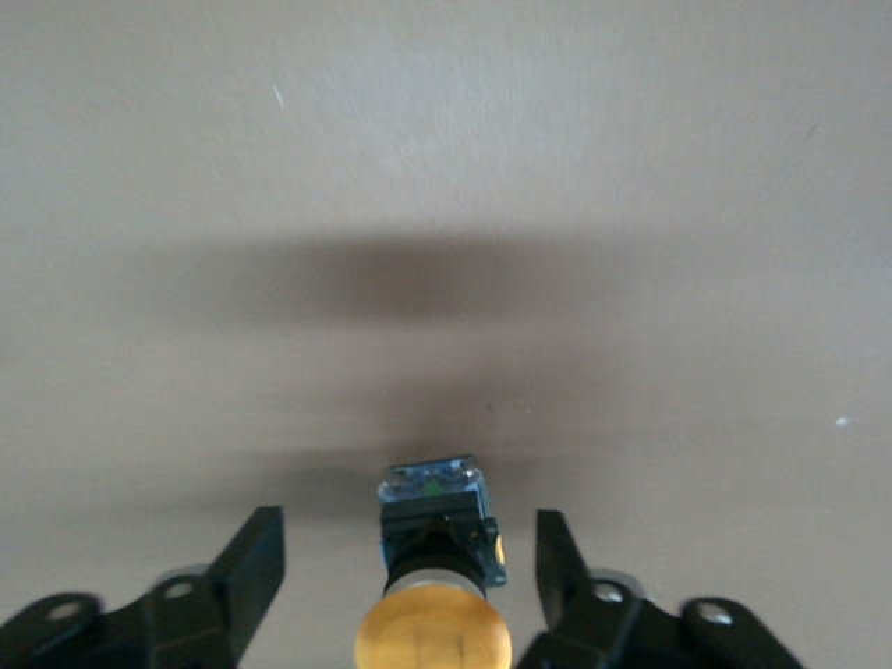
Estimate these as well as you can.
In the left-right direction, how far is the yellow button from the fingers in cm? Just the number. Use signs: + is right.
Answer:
0.6
